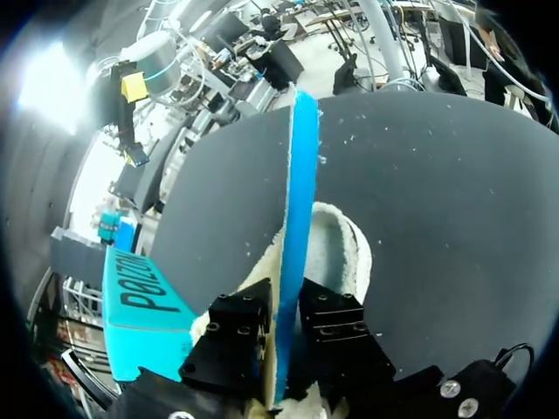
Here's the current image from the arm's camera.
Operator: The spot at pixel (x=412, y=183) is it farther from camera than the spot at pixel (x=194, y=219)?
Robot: no
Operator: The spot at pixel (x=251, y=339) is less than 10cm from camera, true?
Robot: yes
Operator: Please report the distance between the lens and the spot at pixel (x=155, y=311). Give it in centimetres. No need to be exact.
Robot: 20cm
